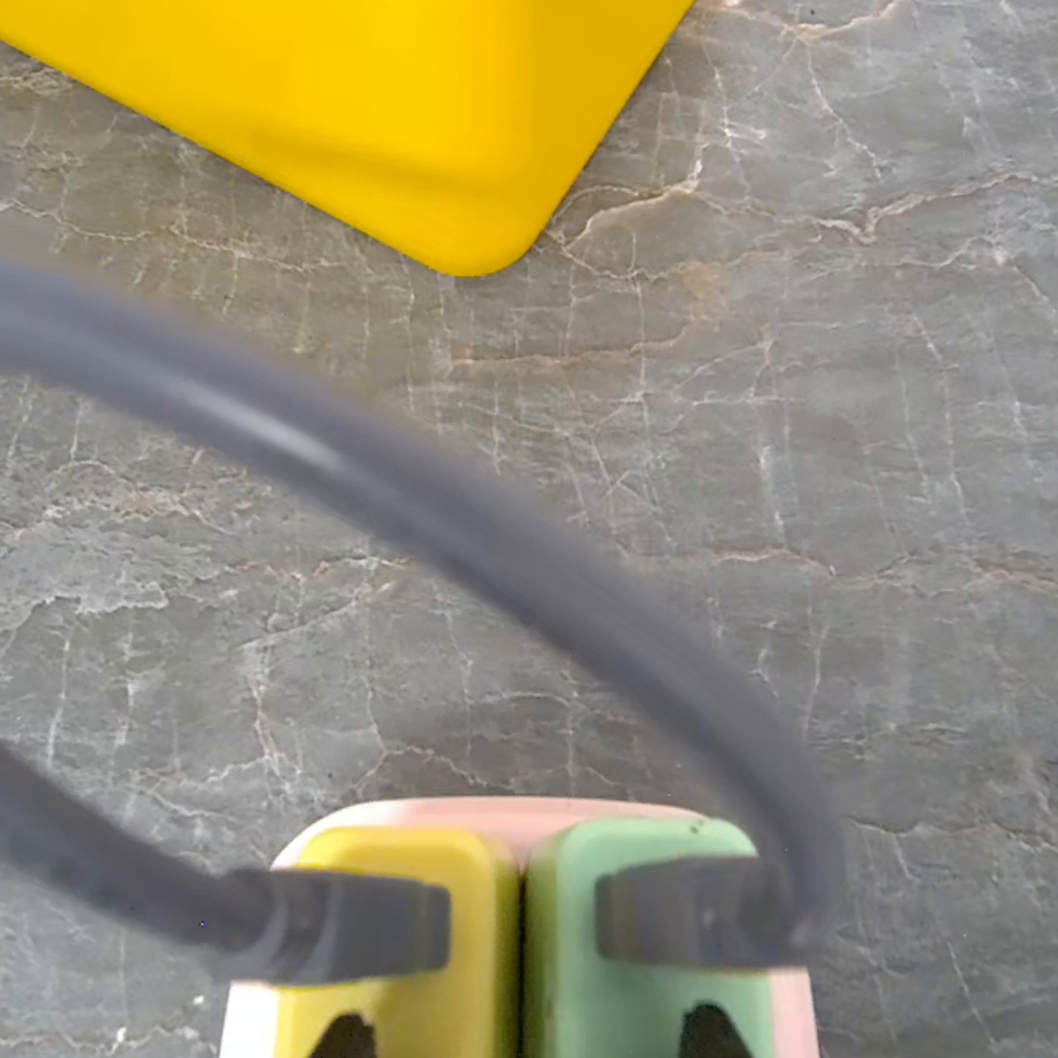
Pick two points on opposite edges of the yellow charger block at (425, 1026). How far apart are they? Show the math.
Real size ≈ 2.8 cm
Edge pixels: (279, 1020), (517, 1031)
Size in the image = √((517 - 279)² + (1031 - 1020)²) = 238 px
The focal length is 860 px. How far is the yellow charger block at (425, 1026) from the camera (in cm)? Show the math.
Depth = focal length × real size / size in the image = 860 × 2.8 / 238 = 10.1 cm
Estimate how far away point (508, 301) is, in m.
0.209
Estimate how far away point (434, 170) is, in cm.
18.4
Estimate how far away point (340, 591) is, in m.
0.187
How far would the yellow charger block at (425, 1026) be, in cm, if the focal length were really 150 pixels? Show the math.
Depth = focal length × real size / size in the image = 150 × 2.8 / 238 = 1.8 cm
